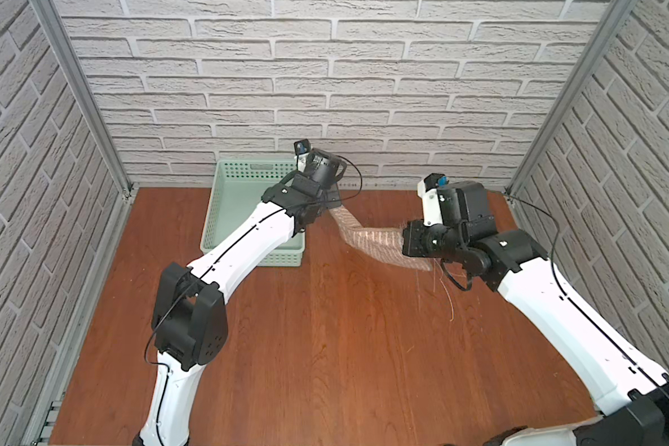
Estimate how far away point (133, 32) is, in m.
0.912
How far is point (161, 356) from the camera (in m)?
0.582
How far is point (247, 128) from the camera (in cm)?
111.3
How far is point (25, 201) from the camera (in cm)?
81.1
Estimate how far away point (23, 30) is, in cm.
81.1
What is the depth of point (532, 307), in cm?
50.8
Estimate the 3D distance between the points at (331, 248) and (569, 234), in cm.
59.8
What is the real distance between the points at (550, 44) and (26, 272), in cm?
123.7
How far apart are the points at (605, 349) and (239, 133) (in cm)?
93.4
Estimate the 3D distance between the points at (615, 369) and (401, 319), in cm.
54.4
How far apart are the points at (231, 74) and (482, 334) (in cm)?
85.1
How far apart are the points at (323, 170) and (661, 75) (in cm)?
66.6
